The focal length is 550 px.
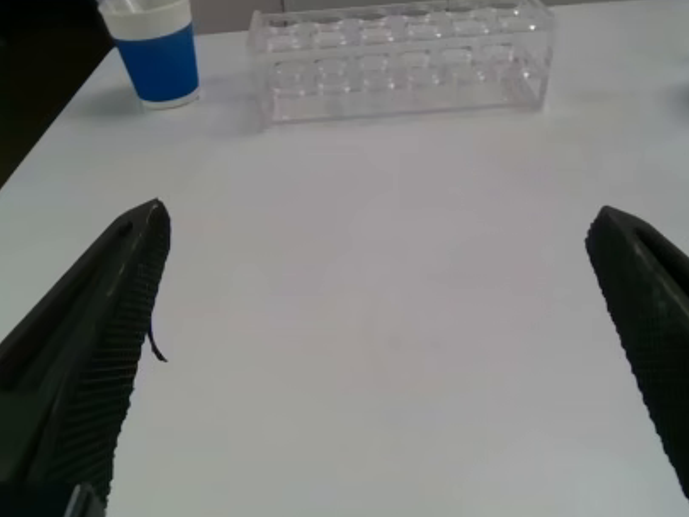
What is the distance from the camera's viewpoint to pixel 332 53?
424 millimetres

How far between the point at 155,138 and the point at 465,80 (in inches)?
10.42

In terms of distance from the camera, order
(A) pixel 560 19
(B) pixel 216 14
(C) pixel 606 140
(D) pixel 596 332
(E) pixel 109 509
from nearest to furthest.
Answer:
(E) pixel 109 509 → (D) pixel 596 332 → (C) pixel 606 140 → (A) pixel 560 19 → (B) pixel 216 14

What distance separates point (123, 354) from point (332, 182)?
315 mm

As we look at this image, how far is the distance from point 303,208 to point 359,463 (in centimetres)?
18.7

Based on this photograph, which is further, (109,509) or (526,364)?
(526,364)

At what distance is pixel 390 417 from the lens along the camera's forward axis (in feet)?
0.84

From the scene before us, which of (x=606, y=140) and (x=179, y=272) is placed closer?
(x=179, y=272)

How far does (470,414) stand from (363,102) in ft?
0.95

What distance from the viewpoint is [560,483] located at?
0.754 ft

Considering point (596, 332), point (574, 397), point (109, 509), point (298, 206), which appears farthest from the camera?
point (298, 206)

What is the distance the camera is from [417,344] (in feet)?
0.94

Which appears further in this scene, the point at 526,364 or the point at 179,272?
the point at 179,272

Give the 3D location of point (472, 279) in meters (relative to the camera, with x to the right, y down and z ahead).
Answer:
(0.073, 0.012, 0.318)

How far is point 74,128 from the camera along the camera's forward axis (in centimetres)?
48.3

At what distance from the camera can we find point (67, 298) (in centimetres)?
8.7

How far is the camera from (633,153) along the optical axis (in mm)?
403

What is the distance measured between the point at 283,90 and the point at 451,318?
255 millimetres

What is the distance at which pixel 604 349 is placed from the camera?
10.92 inches

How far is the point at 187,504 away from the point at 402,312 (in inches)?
5.58

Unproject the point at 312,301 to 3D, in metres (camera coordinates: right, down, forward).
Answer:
(-0.019, 0.024, 0.312)

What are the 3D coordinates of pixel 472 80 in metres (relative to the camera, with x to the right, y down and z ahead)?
(0.105, -0.147, 0.452)

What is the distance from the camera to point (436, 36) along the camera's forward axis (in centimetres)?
42.5
